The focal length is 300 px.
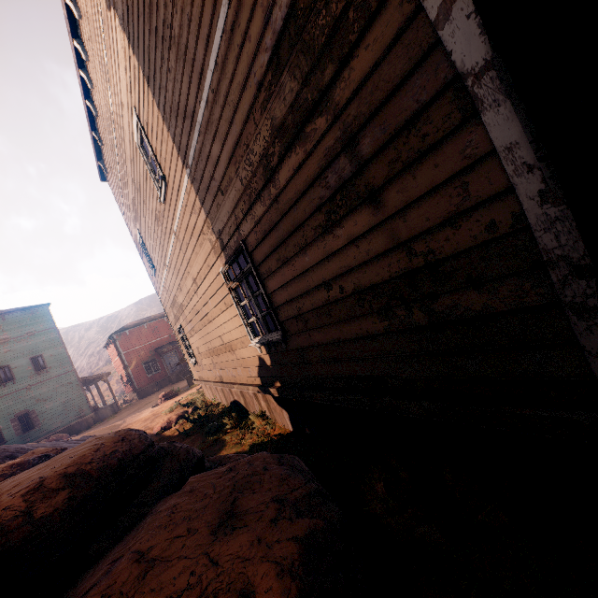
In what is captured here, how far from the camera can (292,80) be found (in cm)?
246

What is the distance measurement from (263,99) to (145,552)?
3847 mm

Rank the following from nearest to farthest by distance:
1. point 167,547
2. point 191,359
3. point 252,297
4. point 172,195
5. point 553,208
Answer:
point 553,208, point 167,547, point 252,297, point 172,195, point 191,359

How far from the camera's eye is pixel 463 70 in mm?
1495

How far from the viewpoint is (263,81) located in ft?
9.10

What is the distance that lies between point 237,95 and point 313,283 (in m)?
2.14

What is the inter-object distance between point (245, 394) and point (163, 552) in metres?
5.75

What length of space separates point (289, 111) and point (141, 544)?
3.64 m

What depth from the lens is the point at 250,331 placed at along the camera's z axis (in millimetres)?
5438

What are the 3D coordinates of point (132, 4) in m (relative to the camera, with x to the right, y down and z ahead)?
(-2.52, -4.46, 4.52)

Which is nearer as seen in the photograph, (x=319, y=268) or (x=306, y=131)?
(x=306, y=131)

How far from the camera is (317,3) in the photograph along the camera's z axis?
6.74 feet

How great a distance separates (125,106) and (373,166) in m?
7.31

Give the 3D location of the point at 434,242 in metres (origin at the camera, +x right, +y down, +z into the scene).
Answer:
(0.89, -0.37, 1.97)

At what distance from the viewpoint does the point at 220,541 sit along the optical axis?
2.05m

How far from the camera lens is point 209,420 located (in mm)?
9234

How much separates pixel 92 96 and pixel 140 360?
26.4 metres

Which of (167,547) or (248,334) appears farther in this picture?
(248,334)

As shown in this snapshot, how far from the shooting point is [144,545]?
217cm

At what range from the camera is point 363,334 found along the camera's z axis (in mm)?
2863

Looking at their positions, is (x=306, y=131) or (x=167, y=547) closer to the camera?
(x=167, y=547)

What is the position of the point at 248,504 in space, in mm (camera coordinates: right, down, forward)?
(-413, 1664, 2426)

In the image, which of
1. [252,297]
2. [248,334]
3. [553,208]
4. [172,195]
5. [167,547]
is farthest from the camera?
[172,195]
